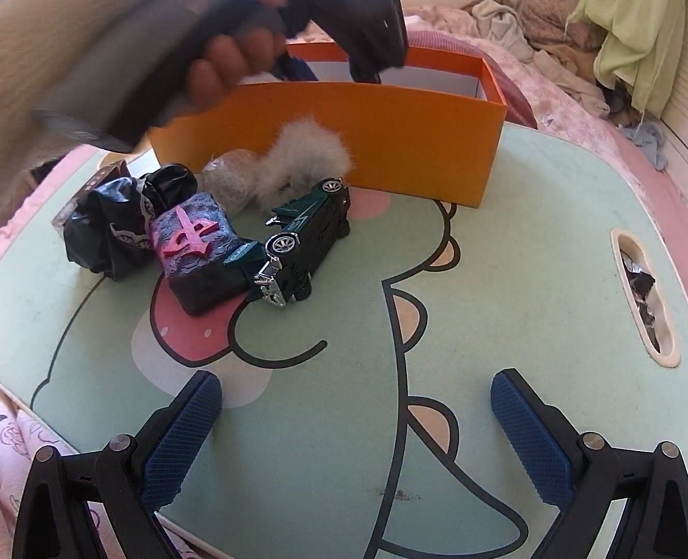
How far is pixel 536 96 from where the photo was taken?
20.12 inches

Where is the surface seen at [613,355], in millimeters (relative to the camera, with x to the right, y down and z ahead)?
(136, 39, 115)

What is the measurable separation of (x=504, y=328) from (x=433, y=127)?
0.106 m

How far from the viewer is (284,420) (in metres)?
0.113

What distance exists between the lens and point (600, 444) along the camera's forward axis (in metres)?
0.055

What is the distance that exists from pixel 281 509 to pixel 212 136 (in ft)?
0.697

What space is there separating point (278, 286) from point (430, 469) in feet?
0.307

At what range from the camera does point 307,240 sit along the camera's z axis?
0.141 metres

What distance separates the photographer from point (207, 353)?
0.432 ft

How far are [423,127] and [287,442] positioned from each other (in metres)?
0.159

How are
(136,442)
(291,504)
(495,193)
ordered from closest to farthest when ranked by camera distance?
(136,442)
(291,504)
(495,193)

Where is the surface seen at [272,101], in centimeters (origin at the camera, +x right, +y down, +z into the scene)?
(-4.1, -10.0, 15.8)

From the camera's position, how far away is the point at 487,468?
3.77 inches

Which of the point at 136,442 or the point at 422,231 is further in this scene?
the point at 422,231

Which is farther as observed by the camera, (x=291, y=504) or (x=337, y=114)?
(x=337, y=114)

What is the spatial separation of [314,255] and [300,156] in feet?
0.204

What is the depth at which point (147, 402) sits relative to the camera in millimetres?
117

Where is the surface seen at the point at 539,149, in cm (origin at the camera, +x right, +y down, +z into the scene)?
(17.2, -11.6, 22.8)

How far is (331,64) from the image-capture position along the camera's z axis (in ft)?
0.774

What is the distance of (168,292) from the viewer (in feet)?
0.502

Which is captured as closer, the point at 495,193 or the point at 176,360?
the point at 176,360

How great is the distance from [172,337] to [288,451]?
0.078 metres

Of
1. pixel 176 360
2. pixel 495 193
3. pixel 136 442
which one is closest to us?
pixel 136 442
